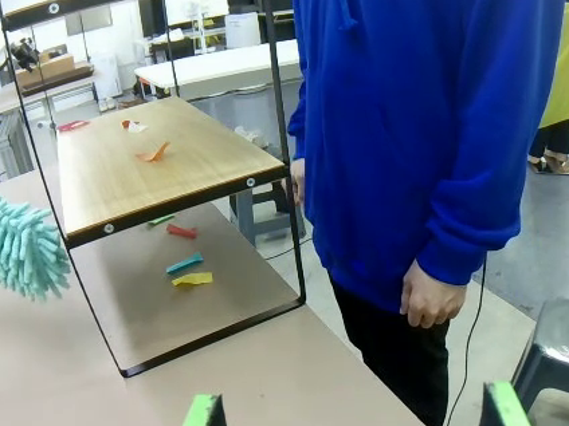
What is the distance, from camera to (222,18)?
5404mm

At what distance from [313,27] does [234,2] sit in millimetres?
5891

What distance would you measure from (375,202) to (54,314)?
41.9cm

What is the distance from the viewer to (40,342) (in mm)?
503

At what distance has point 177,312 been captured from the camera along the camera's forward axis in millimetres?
528

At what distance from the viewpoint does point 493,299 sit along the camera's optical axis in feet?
5.61

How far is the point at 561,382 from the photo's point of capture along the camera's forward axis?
935 millimetres

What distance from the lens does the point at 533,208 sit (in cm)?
236.3

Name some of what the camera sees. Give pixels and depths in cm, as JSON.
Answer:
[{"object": "shelf", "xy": [160, 162], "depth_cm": 48.7}]

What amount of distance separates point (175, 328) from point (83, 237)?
0.17 metres

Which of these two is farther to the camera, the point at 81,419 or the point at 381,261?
the point at 381,261

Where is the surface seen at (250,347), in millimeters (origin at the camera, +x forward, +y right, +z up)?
(465, -35, -133)

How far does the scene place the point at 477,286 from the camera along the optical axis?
1796mm

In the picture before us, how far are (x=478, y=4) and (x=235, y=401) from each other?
1.389 feet

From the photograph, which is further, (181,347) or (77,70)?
(77,70)

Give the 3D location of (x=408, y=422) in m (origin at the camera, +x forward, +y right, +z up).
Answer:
(0.360, 0.100, -0.172)

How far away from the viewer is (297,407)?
390mm

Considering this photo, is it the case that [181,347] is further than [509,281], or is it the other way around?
[509,281]
